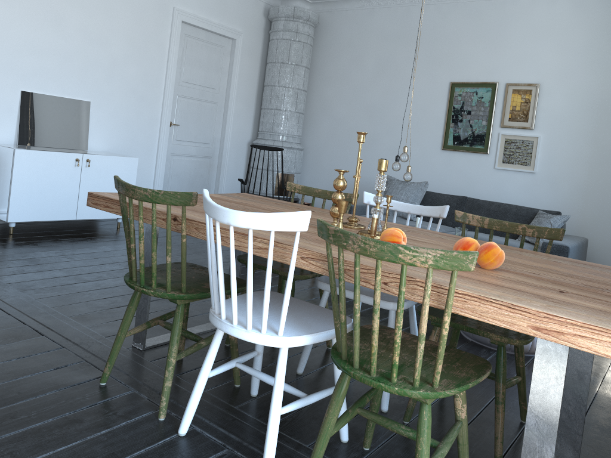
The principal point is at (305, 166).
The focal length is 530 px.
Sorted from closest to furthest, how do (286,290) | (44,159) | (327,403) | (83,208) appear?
1. (286,290)
2. (327,403)
3. (44,159)
4. (83,208)

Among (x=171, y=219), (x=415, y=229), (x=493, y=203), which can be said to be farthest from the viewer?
(x=493, y=203)

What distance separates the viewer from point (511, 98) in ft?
19.2

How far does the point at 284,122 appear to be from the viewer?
23.2ft

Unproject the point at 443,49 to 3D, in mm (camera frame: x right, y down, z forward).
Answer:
(1665, -1420, 6361)

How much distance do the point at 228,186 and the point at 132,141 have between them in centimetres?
166

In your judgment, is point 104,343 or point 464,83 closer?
point 104,343

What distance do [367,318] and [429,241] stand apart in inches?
55.3

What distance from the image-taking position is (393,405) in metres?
2.19

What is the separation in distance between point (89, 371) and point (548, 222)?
4.20 metres

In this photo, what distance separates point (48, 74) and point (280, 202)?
337cm

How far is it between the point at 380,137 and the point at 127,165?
10.5 feet

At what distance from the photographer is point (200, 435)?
5.93 feet

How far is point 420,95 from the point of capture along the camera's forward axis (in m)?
6.50

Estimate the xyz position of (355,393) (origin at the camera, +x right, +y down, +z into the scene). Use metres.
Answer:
(0.21, 0.98, 2.26)

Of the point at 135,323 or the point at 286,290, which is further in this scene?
the point at 135,323

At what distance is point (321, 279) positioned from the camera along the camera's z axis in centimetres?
239

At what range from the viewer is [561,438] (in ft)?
6.33

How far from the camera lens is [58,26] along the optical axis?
507 cm

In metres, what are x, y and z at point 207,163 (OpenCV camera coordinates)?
(-1.28, -0.04, 6.90)

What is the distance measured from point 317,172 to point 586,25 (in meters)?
3.70

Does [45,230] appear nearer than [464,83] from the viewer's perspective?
Yes

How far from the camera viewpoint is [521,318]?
4.01ft
